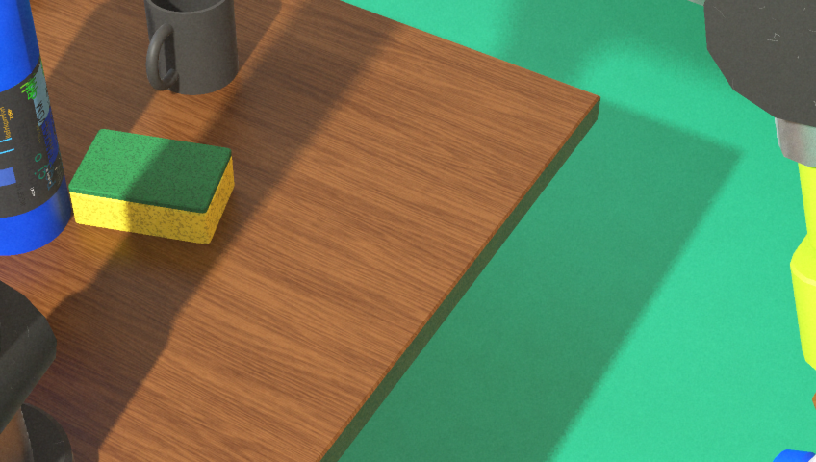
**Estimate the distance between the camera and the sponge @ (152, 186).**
about 1090 mm

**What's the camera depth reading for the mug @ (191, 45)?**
about 1193 mm

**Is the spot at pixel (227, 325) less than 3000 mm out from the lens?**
yep

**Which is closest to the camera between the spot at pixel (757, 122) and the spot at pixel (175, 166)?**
the spot at pixel (175, 166)

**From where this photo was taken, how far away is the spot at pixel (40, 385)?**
about 1003 mm

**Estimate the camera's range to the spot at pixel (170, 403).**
about 994 mm

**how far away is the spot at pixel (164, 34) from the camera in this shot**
about 1170 mm

